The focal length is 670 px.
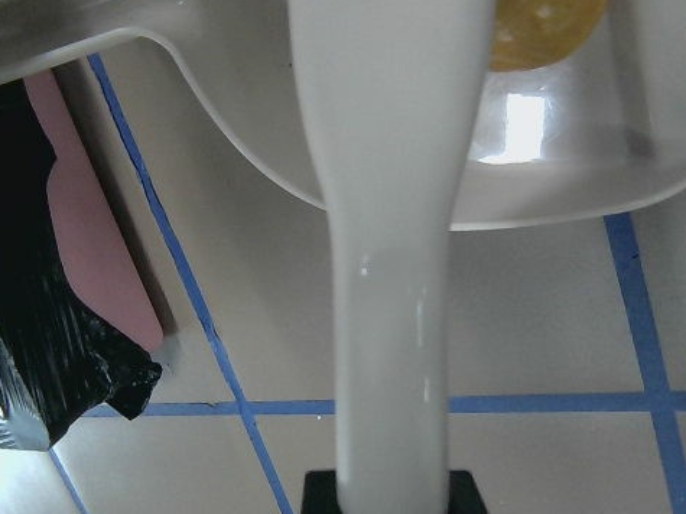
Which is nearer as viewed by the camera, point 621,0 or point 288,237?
point 621,0

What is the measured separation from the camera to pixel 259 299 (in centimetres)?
36.5

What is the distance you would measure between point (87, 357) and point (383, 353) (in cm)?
27.0

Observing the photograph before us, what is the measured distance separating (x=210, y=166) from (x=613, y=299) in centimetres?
20.2

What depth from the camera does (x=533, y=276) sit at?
0.936ft

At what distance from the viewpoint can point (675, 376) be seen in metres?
0.27

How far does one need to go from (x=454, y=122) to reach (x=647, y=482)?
24.0cm

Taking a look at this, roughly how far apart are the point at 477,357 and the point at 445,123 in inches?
7.92

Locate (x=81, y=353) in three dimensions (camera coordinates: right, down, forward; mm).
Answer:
(-140, 51, 356)

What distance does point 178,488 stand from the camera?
1.570 ft

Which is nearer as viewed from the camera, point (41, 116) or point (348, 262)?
point (348, 262)

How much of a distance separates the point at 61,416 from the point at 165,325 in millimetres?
86

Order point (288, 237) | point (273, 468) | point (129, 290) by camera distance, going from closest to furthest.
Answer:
point (288, 237) → point (129, 290) → point (273, 468)

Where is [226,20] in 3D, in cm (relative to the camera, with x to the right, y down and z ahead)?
(-4.5, -9.1, 25.9)

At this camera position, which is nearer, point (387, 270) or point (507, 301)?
point (387, 270)

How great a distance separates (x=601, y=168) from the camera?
0.25 metres

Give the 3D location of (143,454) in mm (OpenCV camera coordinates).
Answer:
(-144, 143, 482)

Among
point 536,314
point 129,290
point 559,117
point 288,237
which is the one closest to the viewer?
point 559,117

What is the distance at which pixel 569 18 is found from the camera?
8.18 inches

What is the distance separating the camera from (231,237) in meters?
0.36

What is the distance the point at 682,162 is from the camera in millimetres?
240

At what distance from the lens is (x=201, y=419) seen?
433mm

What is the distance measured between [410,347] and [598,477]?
0.22 meters
